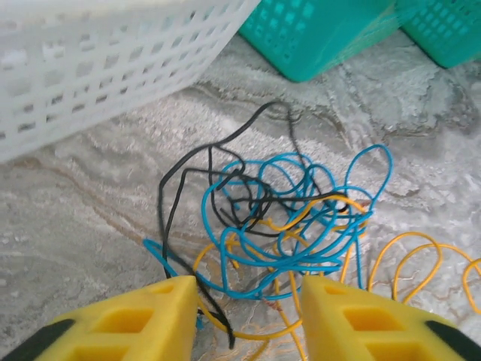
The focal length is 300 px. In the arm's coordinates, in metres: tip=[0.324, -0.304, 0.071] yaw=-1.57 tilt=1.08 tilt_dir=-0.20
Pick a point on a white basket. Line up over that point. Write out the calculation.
White basket: at (83, 62)
Where the gripper would land: (208, 318)
Gap right in the image ≈ -0.066 m
Gap up in the image ≈ 0.064 m
Image right, in the arm's axes = (cos(yaw), sin(yaw)) = (cos(-1.57), sin(-1.57)) = (0.001, -1.000)
Image up, in the arm's axes = (-sin(yaw), cos(yaw)) = (1.000, 0.001)
Move = gap right · image right + gap up · image up = -0.066 · (0.001, -1.000) + 0.064 · (1.000, 0.001) = (0.064, 0.066) m
Goal = tip + move = (0.324, -0.304) + (0.064, 0.066) = (0.388, -0.238) m
Distance to move = √(0.064² + 0.066²) = 0.092 m
Lined up to begin with (within 0.02 m)? 0.092 ≥ 0.02, so no
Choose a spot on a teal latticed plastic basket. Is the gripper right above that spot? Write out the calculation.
Teal latticed plastic basket: at (304, 37)
Where the gripper would land: (208, 318)
Gap right in the image ≈ 0.043 m
Gap up in the image ≈ 0.176 m
Image right, in the arm's axes = (cos(yaw), sin(yaw)) = (cos(-1.57), sin(-1.57)) = (0.001, -1.000)
Image up, in the arm's axes = (-sin(yaw), cos(yaw)) = (1.000, 0.001)
Move = gap right · image right + gap up · image up = 0.043 · (0.001, -1.000) + 0.176 · (1.000, 0.001) = (0.176, -0.043) m
Goal = tip + move = (0.324, -0.304) + (0.176, -0.043) = (0.500, -0.347) m
Distance to move = √(0.176² + (-0.043)²) = 0.181 m
Lined up (within 0.02 m)? 0.181 ≥ 0.02, so no
